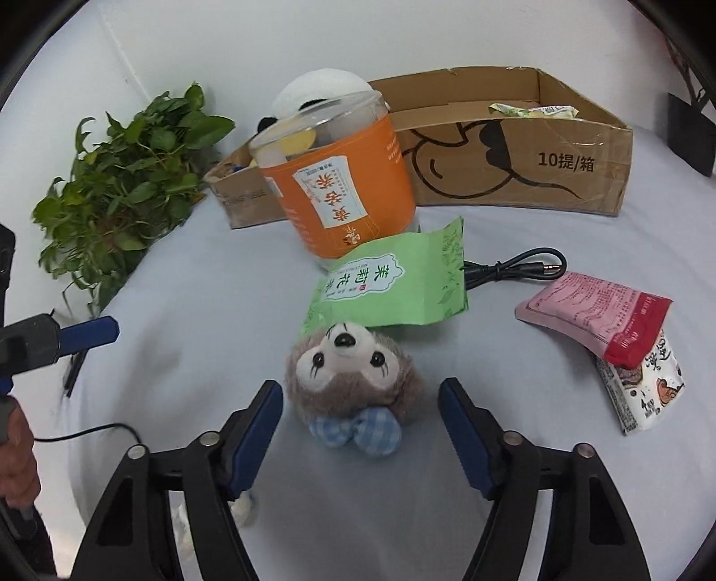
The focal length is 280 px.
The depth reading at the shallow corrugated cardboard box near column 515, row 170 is 152 mm.
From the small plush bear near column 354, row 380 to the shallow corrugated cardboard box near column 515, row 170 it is 174 mm.
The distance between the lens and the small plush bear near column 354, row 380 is 104 mm.
